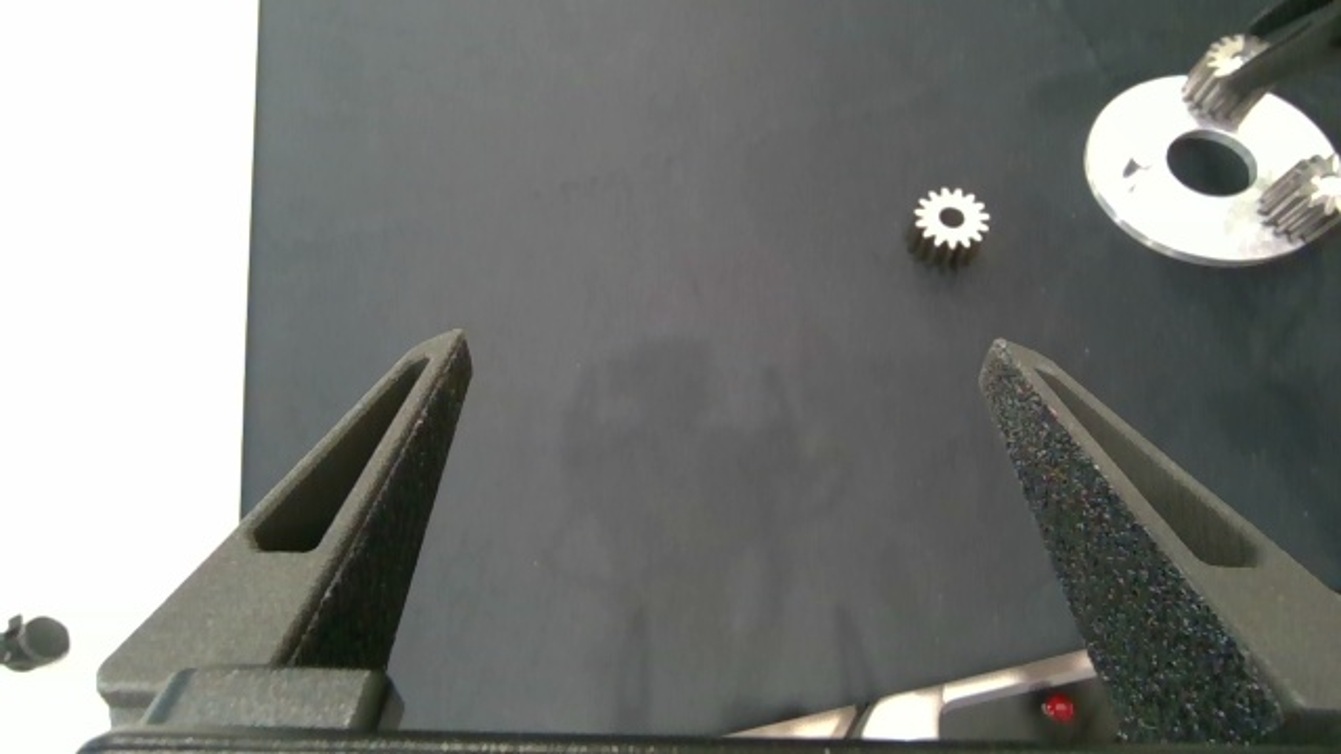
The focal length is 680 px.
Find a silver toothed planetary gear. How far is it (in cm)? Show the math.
Position in the image: (948, 231)
Edge pixels: (912, 227), (987, 227)
Apparent size = 987 - 912 = 75 px
Actual size ≈ 4.3 cm
Depth = focal length × actual size / apparent size = 680 × 4.3 / 75 = 39.0 cm
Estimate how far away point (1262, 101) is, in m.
0.434
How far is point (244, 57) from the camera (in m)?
0.550
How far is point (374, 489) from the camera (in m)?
0.085
